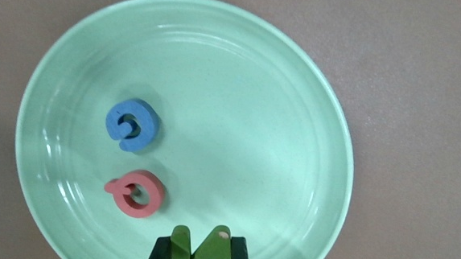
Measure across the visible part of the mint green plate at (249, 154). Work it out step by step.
True span ≈ 18.9 cm
Opposite edges: (16, 144), (349, 137)
Span in the image = √((349 - 16)² + (144 - 137)²) = 333 px
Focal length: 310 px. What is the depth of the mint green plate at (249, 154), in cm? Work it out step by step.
Depth = focal length × true span / span in the image = 310 × 18.9 / 333 = 17.6 cm
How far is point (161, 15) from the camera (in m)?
0.165
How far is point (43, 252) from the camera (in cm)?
23.5
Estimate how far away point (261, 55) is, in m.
0.174
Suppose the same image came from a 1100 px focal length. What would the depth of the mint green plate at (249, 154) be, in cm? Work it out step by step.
Depth = focal length × true span / span in the image = 1100 × 18.9 / 333 = 62.4 cm
